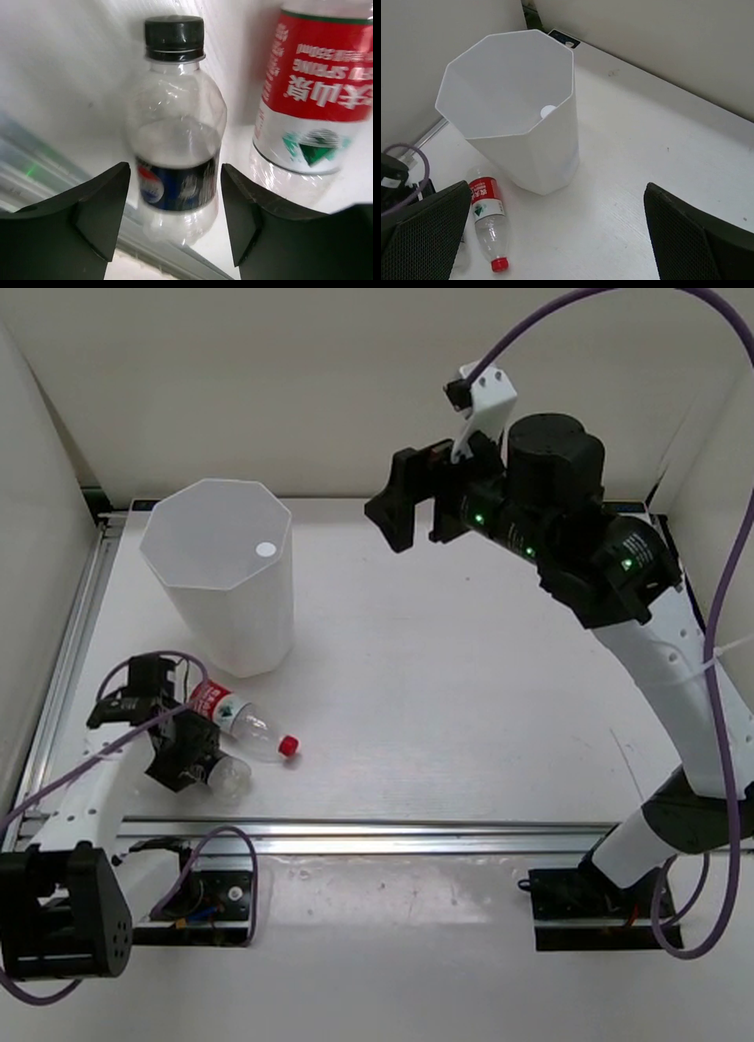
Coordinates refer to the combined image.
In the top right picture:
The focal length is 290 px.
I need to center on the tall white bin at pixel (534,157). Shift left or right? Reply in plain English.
To bring the tool in line with the tall white bin at pixel (534,157), nudge it left.

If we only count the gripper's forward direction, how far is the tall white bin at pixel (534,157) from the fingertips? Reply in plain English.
Counting only the direction the gripper points, the tall white bin at pixel (534,157) is ahead of the jaw tips by 20.5 centimetres.

